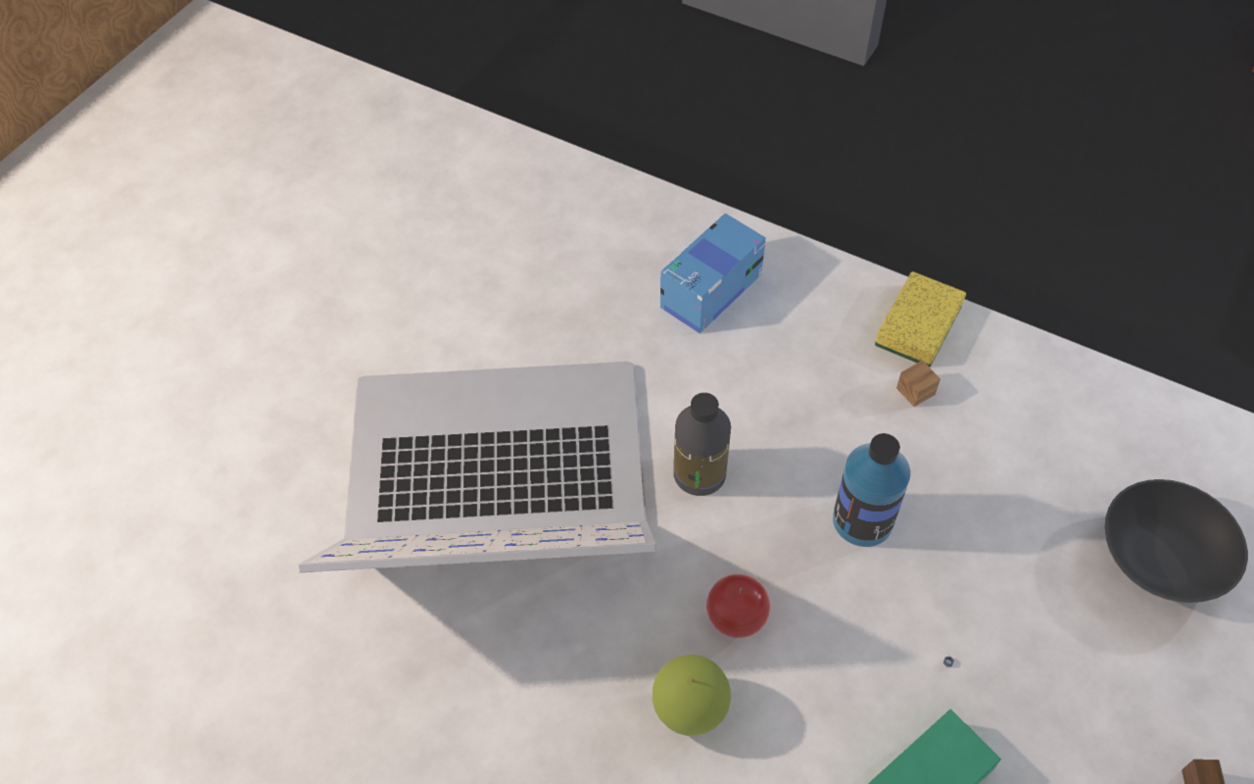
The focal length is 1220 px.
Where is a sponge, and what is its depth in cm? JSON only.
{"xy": [920, 318], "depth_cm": 149.8}
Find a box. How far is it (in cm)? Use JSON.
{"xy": [711, 272], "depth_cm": 148.7}
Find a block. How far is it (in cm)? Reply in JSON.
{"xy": [918, 383], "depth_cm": 143.7}
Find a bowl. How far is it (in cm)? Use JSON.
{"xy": [1176, 541], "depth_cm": 134.7}
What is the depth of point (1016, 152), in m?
2.585
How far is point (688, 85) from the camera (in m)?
2.717
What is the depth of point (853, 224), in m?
2.473
